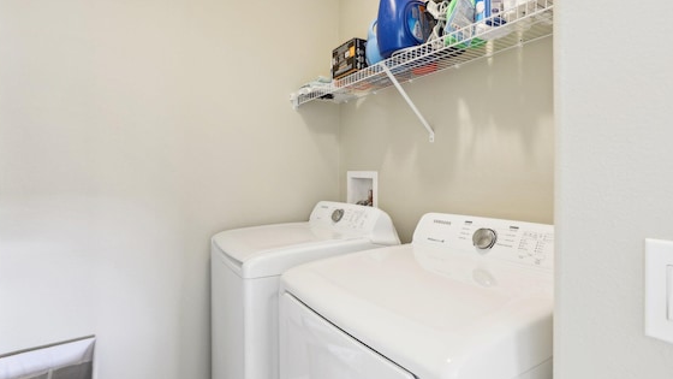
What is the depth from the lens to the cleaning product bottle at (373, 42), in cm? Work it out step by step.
Edge pixels: (371, 22), (378, 63)
Actual size across the view ~ 19.1 cm
Size in pixels = sqrt((378 - 371)**2 + (63 - 22)**2) = 42 px
Focal length ~ 340 px
Depth = focal length * actual size / size in pixels = 340 * 19.1 / 42 = 154.6 cm
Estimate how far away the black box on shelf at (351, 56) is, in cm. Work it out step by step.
Edge pixels: (365, 39), (333, 79)
Actual size across the view ~ 25.6 cm
Size in pixels = sqrt((365 - 333)**2 + (79 - 39)**2) = 51 px
Depth = focal length * actual size / size in pixels = 340 * 25.6 / 51 = 170.7 cm
